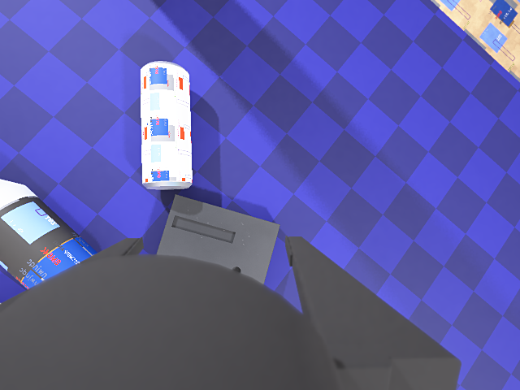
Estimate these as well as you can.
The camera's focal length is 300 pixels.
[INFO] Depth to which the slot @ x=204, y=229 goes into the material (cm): 0.3 centimetres
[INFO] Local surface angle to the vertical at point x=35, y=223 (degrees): 44 degrees
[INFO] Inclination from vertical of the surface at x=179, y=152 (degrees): 53 degrees
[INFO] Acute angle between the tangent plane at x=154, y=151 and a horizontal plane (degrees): 20 degrees
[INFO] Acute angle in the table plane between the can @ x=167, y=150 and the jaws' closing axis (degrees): 88 degrees
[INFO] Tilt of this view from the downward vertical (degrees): 9 degrees
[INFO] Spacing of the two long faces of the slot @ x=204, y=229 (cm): 1.3 centimetres
